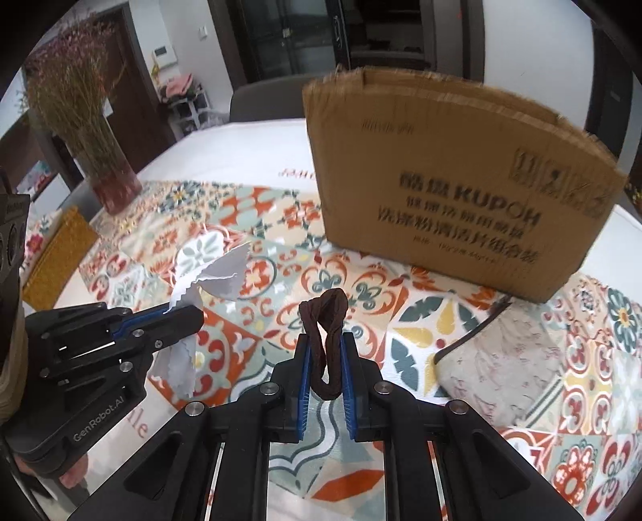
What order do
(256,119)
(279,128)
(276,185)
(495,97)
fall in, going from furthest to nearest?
(256,119)
(279,128)
(276,185)
(495,97)

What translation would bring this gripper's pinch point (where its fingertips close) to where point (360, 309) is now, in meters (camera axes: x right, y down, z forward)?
(0.029, -0.009, 0.073)

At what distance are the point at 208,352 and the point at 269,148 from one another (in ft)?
1.302

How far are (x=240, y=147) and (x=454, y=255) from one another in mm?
487

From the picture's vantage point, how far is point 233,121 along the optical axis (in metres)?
0.610

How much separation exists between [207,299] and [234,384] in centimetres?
9.6

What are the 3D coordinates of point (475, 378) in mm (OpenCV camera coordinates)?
(105, 72, 139)

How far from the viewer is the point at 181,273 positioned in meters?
0.261

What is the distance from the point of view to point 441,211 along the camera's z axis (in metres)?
0.154

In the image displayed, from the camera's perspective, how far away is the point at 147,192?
1.460 feet

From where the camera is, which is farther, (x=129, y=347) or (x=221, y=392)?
(x=221, y=392)

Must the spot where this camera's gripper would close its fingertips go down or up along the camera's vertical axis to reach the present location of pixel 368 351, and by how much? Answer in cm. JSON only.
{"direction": "down", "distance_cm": 2.0}

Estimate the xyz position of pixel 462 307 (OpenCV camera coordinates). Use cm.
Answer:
(11.8, 2.6, 18.7)

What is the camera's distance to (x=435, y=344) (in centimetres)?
17.3

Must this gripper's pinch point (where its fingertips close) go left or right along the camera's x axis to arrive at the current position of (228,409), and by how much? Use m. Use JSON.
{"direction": "left", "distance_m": 0.033}

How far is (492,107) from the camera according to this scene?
84mm

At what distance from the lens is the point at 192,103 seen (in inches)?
50.70

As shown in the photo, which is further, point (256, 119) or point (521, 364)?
point (256, 119)

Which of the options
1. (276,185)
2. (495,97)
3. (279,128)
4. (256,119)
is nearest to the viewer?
(495,97)

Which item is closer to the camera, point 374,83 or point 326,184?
point 326,184

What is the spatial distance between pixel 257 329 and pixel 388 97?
199 millimetres

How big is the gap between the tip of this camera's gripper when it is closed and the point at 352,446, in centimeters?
8.2

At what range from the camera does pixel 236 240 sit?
279mm

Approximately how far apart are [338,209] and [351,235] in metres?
0.030

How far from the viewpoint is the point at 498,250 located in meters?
0.152

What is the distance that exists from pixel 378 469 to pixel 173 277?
0.943 ft

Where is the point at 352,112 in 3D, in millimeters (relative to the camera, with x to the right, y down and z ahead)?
(17, -100, 126)
